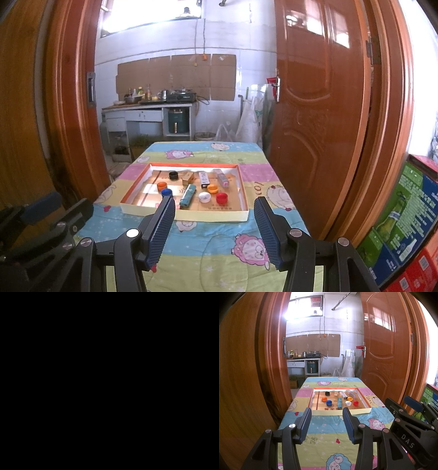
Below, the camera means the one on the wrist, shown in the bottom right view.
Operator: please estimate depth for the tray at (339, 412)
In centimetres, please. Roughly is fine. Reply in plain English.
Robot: Estimated at 35 centimetres.
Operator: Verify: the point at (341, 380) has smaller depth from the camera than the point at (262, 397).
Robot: Nope
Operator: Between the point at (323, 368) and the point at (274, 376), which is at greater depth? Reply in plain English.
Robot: The point at (323, 368) is the farther one.
